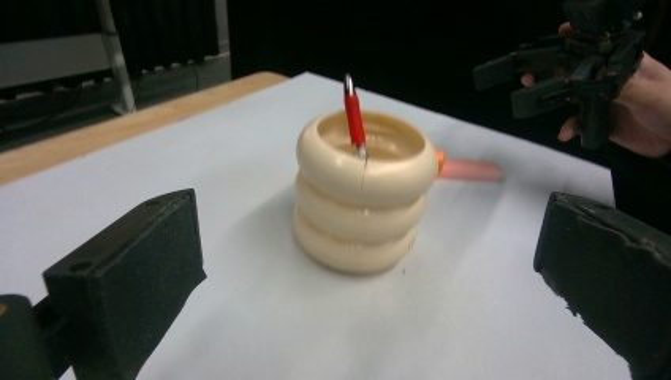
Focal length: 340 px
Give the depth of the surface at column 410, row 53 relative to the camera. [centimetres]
About 103 cm

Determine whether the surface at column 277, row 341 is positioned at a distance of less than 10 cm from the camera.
No

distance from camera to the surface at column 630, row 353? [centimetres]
About 6 cm

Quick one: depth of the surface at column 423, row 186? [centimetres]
About 23 cm

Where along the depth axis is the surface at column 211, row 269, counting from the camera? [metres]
About 0.26 m

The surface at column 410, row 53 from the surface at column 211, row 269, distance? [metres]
About 0.96 m

